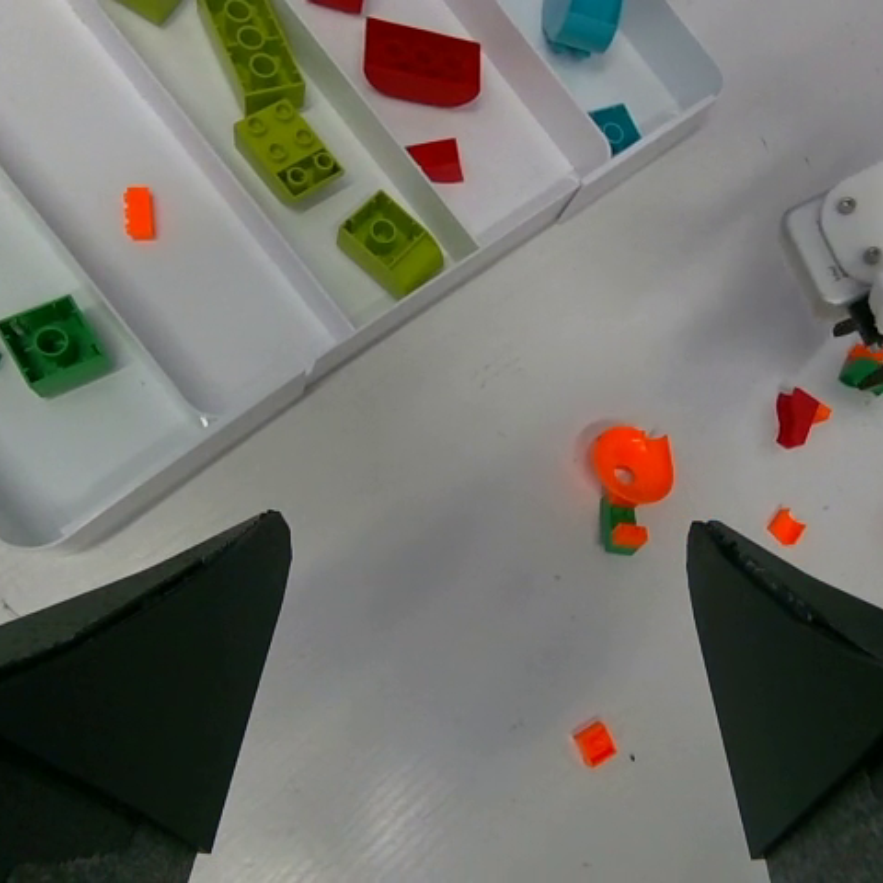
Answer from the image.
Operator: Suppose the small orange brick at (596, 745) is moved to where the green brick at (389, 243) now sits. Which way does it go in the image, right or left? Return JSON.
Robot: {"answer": "left"}
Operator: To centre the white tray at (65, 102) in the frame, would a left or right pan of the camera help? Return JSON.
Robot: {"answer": "left"}
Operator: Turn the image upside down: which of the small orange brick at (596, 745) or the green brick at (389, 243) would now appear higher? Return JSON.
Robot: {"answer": "the small orange brick"}
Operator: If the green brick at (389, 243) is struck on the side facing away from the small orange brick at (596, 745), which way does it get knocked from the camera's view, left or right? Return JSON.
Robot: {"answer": "right"}
